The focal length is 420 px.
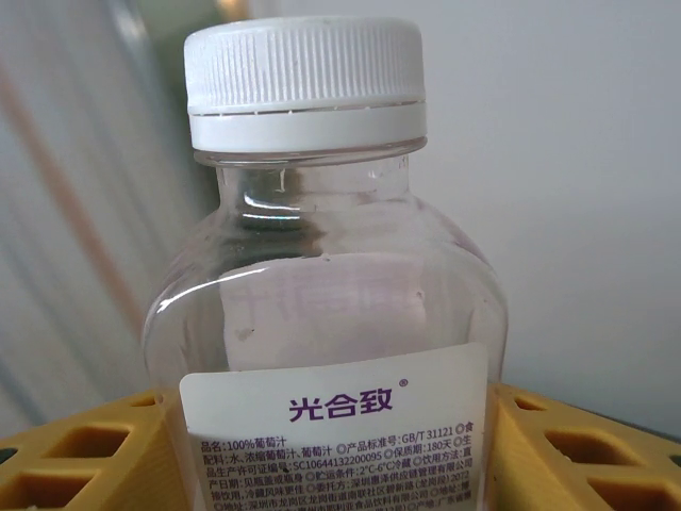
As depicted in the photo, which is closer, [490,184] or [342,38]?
[342,38]

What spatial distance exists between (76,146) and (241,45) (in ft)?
2.77

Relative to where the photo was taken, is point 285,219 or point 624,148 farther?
point 624,148

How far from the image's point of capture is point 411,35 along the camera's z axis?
68 millimetres

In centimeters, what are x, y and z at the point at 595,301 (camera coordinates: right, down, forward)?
(36.0, 6.8, 58.2)

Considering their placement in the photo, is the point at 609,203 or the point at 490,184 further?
the point at 490,184

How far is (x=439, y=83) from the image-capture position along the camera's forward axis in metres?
0.56

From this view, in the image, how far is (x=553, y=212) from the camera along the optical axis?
557mm

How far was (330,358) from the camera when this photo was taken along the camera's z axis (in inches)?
2.55

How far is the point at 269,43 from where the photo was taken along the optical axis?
0.06 metres

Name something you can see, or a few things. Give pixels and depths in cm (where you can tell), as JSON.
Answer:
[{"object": "white printed label", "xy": [334, 431], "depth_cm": 6.8}, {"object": "clear bottle", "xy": [319, 320]}]

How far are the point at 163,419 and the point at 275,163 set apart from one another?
5.1cm

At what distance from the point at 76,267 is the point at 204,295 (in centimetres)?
85.1

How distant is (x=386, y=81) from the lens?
0.07 m

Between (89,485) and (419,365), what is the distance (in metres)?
0.05

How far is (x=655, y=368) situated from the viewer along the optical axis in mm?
575

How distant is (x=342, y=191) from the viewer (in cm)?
6.8

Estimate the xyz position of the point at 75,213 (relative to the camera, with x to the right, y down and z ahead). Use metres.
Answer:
(-0.484, -0.072, 0.765)
